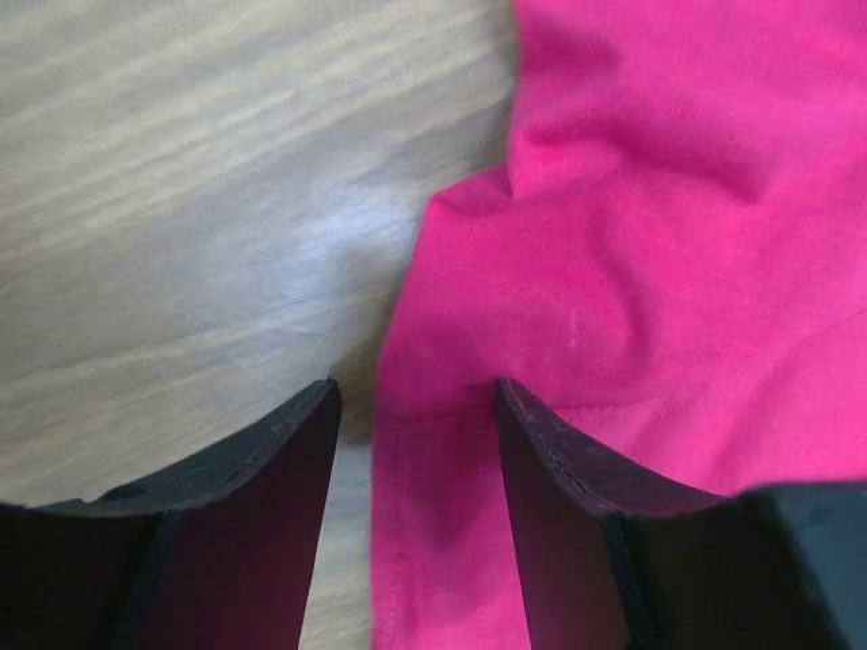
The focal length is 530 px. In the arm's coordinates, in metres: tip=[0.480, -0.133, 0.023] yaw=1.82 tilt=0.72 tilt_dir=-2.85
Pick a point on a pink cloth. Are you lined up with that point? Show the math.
Pink cloth: pixel (657, 264)
Spot straight below the gripper: (416, 390)
Offset right in the image ~ 0.065 m
Offset up in the image ~ 0.035 m
Image right, in the arm's axes = (cos(yaw), sin(yaw)) = (cos(1.82), sin(1.82)) = (-0.247, 0.969)
Image up, in the arm's axes = (-sin(yaw), cos(yaw)) = (-0.969, -0.247)
Move = offset right * image right + offset up * image up = 0.065 * (-0.247, 0.969) + 0.035 * (-0.969, -0.247) = (-0.050, 0.054) m
Goal = tip + move = (0.480, -0.133) + (-0.050, 0.054) = (0.430, -0.079) m
Length of the move = sqrt((-0.050)**2 + 0.054**2) = 0.074 m
Lined up (within 0.02 m)? 0.074 >= 0.02, so no
